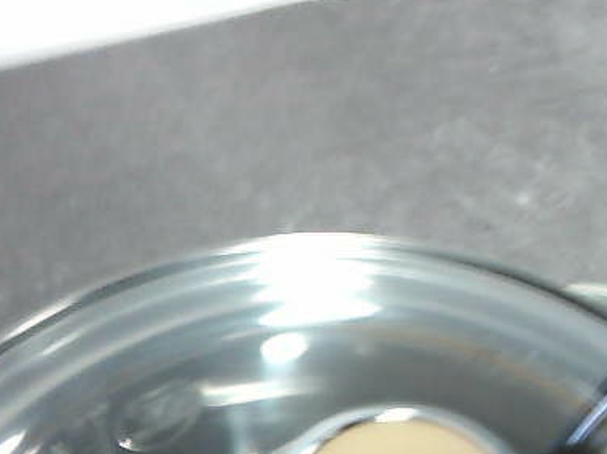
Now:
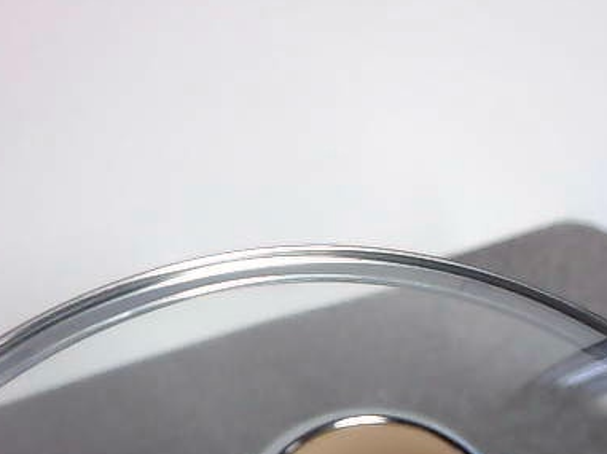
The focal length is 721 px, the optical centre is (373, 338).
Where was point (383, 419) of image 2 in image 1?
moved
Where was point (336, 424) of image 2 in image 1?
moved
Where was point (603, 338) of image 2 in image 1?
moved
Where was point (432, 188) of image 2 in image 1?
out of view
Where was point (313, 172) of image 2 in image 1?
out of view
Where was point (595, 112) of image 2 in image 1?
out of view
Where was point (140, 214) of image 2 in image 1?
out of view
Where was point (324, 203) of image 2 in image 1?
out of view
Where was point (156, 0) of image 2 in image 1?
out of view
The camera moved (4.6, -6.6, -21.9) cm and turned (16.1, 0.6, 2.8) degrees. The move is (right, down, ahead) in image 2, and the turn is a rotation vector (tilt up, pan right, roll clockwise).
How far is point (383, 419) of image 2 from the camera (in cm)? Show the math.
In image 1: it moved, so can't triangulate
Depth ≈ 11.5 cm
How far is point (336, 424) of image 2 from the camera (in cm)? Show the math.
In image 1: it moved, so can't triangulate
Depth ≈ 11.3 cm
